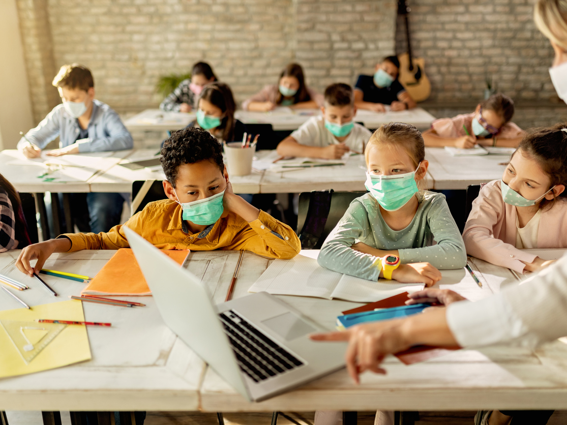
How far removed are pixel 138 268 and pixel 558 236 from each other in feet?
4.35

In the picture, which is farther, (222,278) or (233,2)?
(233,2)

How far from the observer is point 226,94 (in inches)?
115

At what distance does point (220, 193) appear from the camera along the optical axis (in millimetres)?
1510

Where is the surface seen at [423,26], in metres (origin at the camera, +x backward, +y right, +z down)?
(-5.64, 1.60, -2.11)

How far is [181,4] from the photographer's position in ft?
18.5

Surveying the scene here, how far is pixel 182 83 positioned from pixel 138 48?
1.40m

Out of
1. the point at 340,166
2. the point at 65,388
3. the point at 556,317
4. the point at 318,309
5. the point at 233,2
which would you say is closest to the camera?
the point at 556,317

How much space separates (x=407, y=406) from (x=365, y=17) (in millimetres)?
5226

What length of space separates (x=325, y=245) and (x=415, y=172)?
40cm

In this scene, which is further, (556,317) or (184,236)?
(184,236)

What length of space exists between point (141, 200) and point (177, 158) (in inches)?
20.5

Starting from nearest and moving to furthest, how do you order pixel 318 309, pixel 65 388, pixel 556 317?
pixel 556 317 < pixel 65 388 < pixel 318 309

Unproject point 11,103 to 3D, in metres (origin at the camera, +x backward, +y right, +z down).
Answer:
(-5.18, -2.79, -1.12)

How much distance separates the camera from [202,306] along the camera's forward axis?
2.58 feet

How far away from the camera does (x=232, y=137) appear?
2.96 metres

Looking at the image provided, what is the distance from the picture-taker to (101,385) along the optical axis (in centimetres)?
92

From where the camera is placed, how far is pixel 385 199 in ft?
5.08

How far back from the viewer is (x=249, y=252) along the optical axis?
1540 mm

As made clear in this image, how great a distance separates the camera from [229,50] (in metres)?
5.76

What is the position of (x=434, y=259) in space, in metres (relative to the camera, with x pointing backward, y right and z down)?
(-1.38, 0.42, 0.13)

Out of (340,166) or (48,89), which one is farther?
(48,89)

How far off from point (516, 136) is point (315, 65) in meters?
3.12
